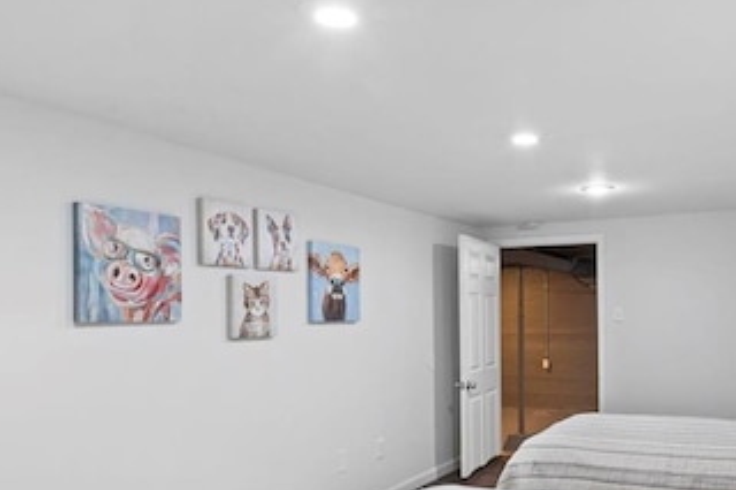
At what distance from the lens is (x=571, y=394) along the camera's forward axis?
715 centimetres

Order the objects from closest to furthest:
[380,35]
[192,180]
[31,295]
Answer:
[380,35] → [31,295] → [192,180]

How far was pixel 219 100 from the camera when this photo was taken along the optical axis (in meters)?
2.91

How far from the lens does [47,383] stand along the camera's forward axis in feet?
9.90

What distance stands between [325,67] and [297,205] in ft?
6.27

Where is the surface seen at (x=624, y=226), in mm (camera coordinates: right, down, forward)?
(2262, -171, 5593)

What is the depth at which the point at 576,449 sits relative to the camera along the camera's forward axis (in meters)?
3.14

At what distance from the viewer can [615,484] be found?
9.48 feet

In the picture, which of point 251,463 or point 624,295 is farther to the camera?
point 624,295

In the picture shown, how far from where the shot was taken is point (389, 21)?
6.81ft

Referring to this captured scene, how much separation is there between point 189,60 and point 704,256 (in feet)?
14.2

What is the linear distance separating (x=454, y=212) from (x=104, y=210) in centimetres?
296

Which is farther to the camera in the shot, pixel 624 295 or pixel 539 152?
pixel 624 295

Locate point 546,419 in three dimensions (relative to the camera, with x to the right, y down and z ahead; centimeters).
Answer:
(203, 200, 724)

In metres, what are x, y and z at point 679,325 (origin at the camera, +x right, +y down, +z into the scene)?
(2.64, 0.67, 5.23)

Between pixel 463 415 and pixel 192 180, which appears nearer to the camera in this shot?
pixel 192 180

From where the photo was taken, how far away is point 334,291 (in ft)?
14.9

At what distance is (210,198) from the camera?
3742 mm

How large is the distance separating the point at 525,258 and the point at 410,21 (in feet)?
17.0

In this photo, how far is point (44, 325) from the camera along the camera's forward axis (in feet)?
9.96

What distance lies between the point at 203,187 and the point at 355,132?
928mm

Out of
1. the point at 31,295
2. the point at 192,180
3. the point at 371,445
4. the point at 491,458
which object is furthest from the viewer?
the point at 491,458

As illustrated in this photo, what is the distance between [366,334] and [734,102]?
118 inches
